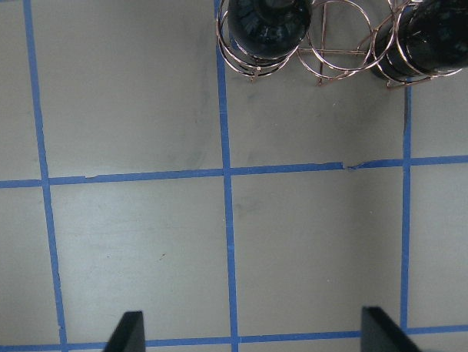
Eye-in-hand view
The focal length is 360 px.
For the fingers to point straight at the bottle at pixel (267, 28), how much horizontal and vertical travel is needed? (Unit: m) 0.022 m right and 0.172 m up, then it's aligned.
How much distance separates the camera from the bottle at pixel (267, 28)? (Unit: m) Looks like 0.286 m.
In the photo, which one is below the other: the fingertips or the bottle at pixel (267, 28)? The fingertips appear below the bottle at pixel (267, 28) in the photo.
